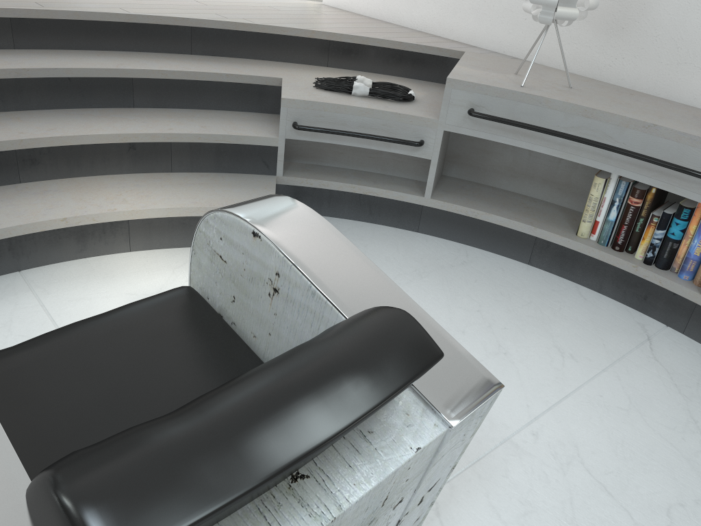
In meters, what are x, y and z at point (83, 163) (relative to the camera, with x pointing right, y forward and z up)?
(-1.06, 2.40, 0.32)

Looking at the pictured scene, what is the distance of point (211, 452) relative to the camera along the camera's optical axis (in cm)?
61

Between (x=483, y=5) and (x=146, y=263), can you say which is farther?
(x=483, y=5)

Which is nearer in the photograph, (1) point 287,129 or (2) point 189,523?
(2) point 189,523

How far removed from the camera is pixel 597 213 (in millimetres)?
2423

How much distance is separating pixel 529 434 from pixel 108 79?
2.19 meters

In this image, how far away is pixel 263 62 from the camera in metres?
3.05

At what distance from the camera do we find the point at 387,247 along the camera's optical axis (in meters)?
2.57

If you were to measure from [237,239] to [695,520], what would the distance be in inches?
51.3

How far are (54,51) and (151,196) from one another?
1000mm

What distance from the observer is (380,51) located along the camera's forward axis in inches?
121

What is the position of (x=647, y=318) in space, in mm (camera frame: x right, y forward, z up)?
(1131, 2307, -279)

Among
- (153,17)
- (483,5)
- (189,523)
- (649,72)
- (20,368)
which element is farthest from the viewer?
(483,5)

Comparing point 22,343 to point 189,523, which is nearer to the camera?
point 189,523

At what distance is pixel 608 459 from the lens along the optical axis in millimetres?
1632

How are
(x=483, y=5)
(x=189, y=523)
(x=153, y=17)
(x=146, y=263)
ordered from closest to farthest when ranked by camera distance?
(x=189, y=523)
(x=146, y=263)
(x=153, y=17)
(x=483, y=5)

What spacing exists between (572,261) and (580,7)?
38.9 inches

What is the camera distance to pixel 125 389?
1080mm

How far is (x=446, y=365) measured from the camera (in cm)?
102

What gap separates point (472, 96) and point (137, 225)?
4.53 ft

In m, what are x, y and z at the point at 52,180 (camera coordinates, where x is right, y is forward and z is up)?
(-1.16, 2.36, 0.25)

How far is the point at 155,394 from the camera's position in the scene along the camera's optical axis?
1.09 m

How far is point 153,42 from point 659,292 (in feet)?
8.20
